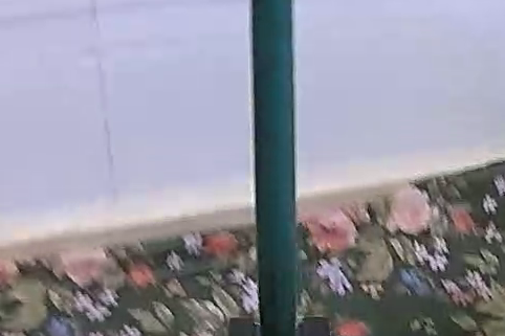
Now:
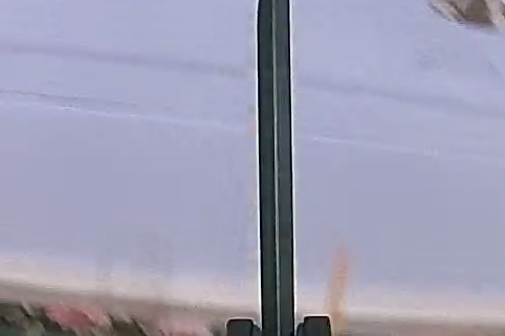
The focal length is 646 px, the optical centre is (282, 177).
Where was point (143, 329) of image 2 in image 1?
[47, 266]
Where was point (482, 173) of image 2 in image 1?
[308, 49]
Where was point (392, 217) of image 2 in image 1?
[236, 108]
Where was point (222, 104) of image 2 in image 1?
[55, 45]
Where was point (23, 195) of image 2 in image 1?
out of view
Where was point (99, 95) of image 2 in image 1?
out of view
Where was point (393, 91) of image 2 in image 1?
out of view
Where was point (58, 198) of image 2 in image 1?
out of view
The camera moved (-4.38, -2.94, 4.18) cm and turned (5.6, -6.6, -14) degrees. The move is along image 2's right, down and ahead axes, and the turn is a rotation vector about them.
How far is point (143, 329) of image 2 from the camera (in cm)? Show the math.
In image 1: (47, 266)
Lens distortion: too large to triangulate
Depth ≈ 41.9 cm
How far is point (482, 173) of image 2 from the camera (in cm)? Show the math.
In image 1: (308, 49)
Lens distortion: too large to triangulate
Depth ≈ 39.4 cm
